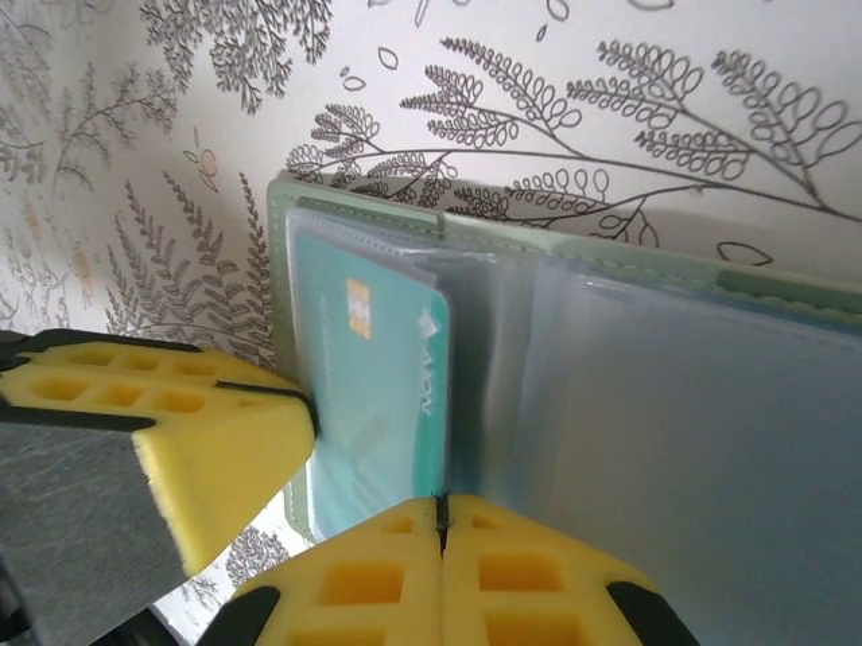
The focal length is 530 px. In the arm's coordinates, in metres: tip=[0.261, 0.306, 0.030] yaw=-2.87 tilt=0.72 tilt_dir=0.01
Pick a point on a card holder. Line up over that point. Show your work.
Card holder: pixel (656, 404)
Where the gripper would land: (479, 493)
Offset right in the image ≈ 0.031 m
Offset up in the image ≈ 0.026 m
Image right, in the arm's axes = (cos(yaw), sin(yaw)) = (cos(-2.87), sin(-2.87)) = (-0.963, -0.268)
Image up, in the arm's axes = (-sin(yaw), cos(yaw)) = (0.268, -0.963)
Move = offset right × image right + offset up × image up = 0.031 × (-0.963, -0.268) + 0.026 × (0.268, -0.963) = (-0.023, -0.033) m
New position = tip + move = (0.261, 0.306) + (-0.023, -0.033) = (0.238, 0.273) m
Length of the move = √((-0.023)² + (-0.033)²) = 0.040 m
Already lined up (within 0.02 m)? 0.040 ≥ 0.02, so no
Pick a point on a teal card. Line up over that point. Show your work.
Teal card: pixel (372, 322)
Where the gripper would land: (479, 493)
Offset right in the image ≈ -0.021 m
Offset up in the image ≈ 0.032 m
Image right, in the arm's axes = (cos(yaw), sin(yaw)) = (cos(-2.87), sin(-2.87)) = (-0.963, -0.268)
Image up, in the arm's axes = (-sin(yaw), cos(yaw)) = (0.268, -0.963)
Move = offset right × image right + offset up × image up = -0.021 × (-0.963, -0.268) + 0.032 × (0.268, -0.963) = (0.029, -0.025) m
New position = tip + move = (0.261, 0.306) + (0.029, -0.025) = (0.290, 0.281) m
Length of the move = √(0.029² + (-0.025)²) = 0.038 m
Already lined up (within 0.02 m)? 0.038 ≥ 0.02, so no
